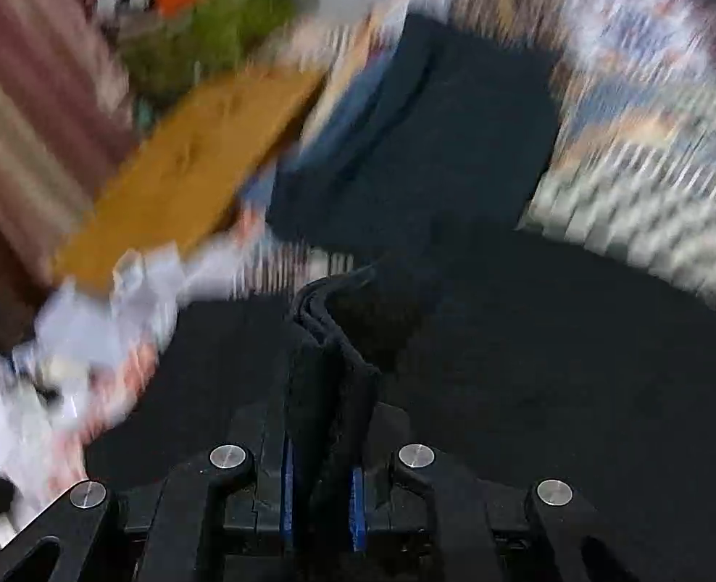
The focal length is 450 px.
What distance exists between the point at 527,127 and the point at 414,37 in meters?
0.17

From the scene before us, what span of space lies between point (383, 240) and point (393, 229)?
0.01m

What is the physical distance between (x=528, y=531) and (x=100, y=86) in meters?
1.87

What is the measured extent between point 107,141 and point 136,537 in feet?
5.65

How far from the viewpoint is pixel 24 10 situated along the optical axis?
1.04 m

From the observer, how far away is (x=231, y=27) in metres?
1.25

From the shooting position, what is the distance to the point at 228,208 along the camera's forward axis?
0.56 meters

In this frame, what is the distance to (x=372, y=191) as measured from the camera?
39.7cm

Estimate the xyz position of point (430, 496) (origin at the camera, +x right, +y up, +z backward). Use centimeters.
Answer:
(1.3, -3.5, -7.1)

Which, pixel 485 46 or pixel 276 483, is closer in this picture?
pixel 276 483

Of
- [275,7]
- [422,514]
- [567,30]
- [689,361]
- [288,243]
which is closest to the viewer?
[422,514]

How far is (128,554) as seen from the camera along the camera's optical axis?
61 millimetres

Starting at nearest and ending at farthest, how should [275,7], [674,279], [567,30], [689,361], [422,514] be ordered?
[422,514]
[689,361]
[674,279]
[567,30]
[275,7]

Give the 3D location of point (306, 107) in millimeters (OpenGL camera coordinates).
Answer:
(-79, 294, -676)

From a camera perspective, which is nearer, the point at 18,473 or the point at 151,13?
the point at 18,473

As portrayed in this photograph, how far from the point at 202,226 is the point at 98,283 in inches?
6.94

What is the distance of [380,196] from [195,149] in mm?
418

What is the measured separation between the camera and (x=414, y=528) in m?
0.07

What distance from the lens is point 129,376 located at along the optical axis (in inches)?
13.95

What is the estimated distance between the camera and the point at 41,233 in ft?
4.14

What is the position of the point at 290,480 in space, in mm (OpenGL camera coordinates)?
(-11, -34, -74)

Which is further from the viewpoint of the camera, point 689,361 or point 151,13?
point 151,13

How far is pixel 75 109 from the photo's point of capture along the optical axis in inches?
50.88
